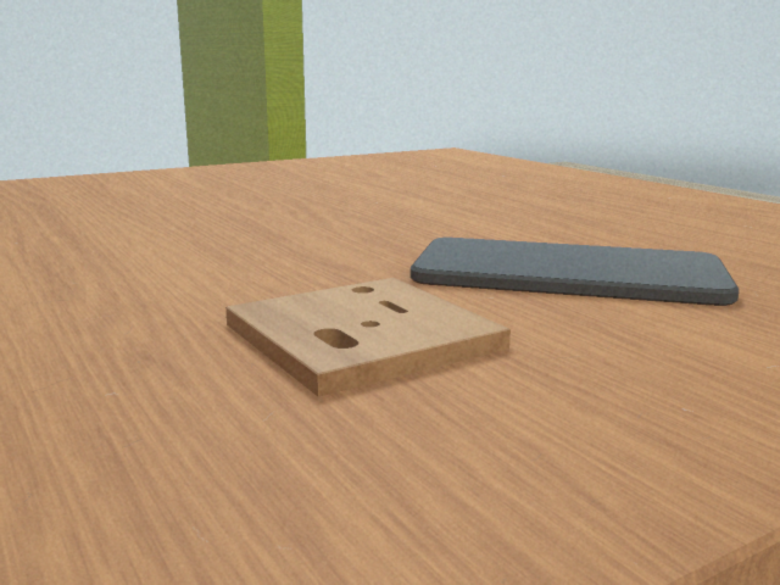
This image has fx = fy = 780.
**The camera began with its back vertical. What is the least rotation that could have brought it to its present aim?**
About 17°.

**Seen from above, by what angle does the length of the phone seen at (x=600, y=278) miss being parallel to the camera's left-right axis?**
About 14°.

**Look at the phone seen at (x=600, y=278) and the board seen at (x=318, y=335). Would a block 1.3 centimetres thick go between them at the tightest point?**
Yes.

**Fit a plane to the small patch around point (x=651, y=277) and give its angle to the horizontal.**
About 0°.

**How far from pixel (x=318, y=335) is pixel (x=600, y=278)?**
About 15.3 centimetres.

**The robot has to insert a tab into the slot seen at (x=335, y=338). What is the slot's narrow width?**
About 1.2 centimetres.

